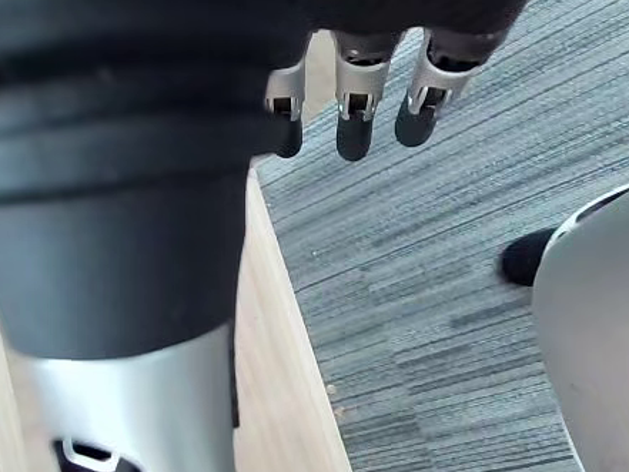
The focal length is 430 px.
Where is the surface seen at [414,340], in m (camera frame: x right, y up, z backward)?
(0.142, -0.149, -0.618)

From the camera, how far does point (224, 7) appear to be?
43mm

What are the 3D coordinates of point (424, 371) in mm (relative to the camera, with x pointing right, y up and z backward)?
(154, -192, -608)

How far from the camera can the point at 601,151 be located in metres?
0.55

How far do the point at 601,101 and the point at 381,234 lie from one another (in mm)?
316

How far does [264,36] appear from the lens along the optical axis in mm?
48

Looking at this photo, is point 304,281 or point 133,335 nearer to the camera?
point 133,335

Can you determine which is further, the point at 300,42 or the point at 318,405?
the point at 318,405

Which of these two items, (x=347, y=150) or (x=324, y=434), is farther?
(x=324, y=434)

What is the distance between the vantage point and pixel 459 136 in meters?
0.62

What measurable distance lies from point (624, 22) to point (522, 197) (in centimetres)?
24.1

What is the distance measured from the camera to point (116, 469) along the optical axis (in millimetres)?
48

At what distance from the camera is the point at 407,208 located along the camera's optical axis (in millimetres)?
638

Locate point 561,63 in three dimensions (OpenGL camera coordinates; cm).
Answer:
(31.6, 22.1, -57.9)

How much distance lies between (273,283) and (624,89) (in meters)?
0.52

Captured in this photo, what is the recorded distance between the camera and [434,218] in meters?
0.62

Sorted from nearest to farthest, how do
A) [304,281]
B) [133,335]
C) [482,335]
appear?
[133,335] < [482,335] < [304,281]

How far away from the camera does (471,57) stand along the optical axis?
0.12 meters

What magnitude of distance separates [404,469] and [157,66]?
0.68 meters

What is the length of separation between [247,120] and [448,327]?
0.60m

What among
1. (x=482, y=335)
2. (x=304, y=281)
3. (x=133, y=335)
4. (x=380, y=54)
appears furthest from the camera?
(x=304, y=281)

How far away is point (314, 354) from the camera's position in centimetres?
66.8

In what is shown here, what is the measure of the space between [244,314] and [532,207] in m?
0.43
